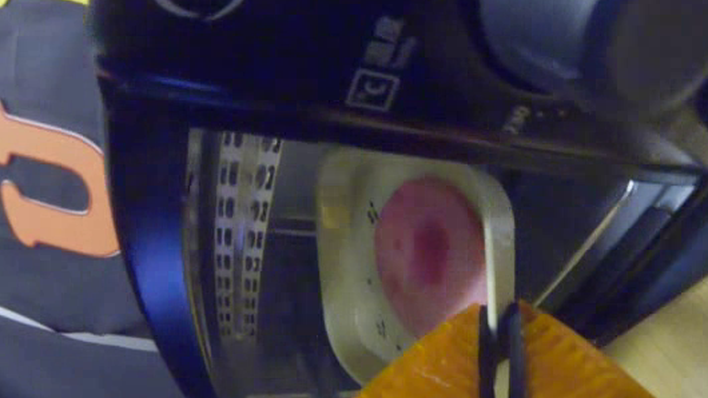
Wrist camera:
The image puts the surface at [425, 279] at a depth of 174mm.
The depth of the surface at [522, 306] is 131mm.
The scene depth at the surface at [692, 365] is 133mm.
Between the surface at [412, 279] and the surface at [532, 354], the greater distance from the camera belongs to the surface at [412, 279].
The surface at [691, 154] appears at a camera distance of 84mm.
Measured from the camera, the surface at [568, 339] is 107mm away.
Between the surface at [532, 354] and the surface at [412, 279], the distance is 83mm.
